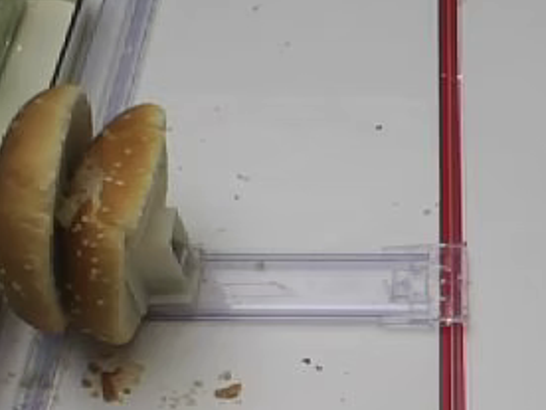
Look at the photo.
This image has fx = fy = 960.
What depth does the camera see the surface at (388, 60) at, in cm? Number only. Answer: 49.7
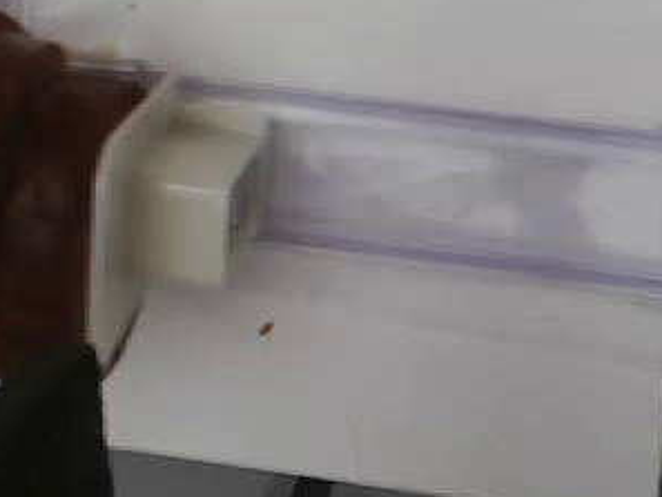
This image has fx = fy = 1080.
What depth does the camera see the surface at (255, 94) at, in cm? Number only. Answer: 22.0
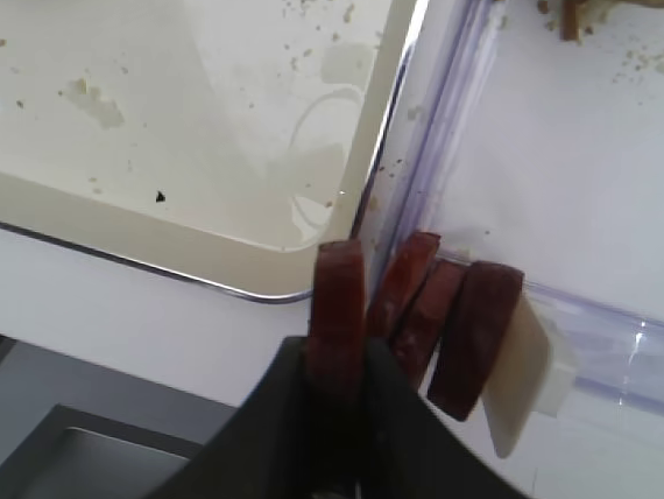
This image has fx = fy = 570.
What depth does the camera see the surface at (176, 367) at, in cm? Number only. Answer: 23.8
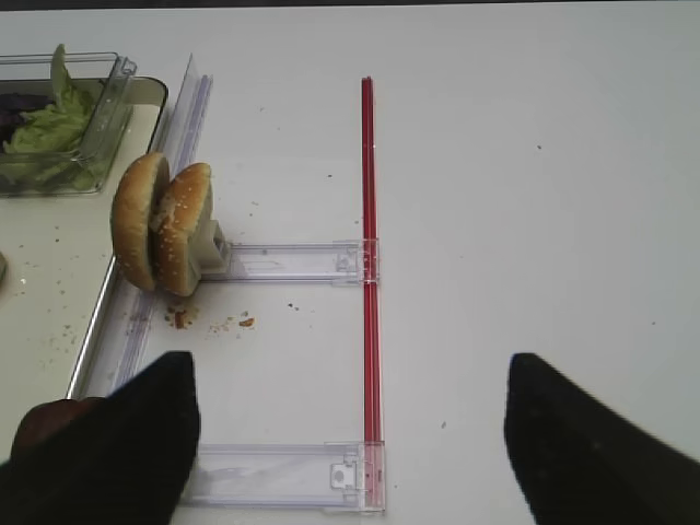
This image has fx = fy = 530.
What depth does the camera see the surface at (457, 143) at, in cm? Number only. Answer: 48.8
